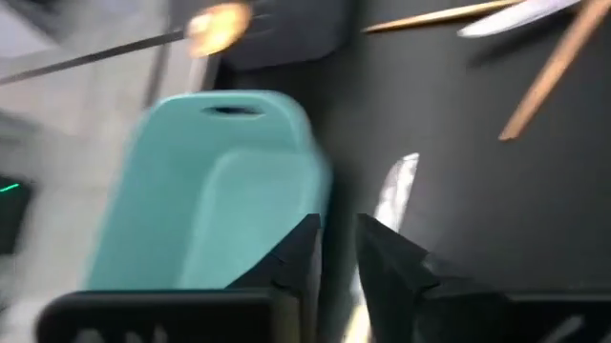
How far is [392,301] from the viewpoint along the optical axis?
70 millimetres

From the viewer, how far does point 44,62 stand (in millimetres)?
2403

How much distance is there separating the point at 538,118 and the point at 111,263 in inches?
11.67

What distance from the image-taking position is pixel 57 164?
1958 mm

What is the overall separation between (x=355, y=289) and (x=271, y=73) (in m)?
0.203

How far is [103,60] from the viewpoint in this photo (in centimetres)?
204.3

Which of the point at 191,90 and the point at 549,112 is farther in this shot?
the point at 191,90

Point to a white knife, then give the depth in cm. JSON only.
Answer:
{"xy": [395, 191], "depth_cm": 21.6}

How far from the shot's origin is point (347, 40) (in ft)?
0.876

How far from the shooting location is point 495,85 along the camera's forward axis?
20.7cm

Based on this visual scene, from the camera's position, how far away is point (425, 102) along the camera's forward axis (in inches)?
8.83

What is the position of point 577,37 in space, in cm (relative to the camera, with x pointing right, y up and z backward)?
(16.8, 8.6, -19.2)

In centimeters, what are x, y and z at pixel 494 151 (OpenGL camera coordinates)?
(11.9, 1.5, -19.7)

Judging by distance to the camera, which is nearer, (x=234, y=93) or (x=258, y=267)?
(x=258, y=267)

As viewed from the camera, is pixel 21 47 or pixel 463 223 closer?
pixel 463 223

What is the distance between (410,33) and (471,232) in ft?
0.519

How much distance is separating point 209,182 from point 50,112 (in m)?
2.615

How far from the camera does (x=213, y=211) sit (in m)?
0.268
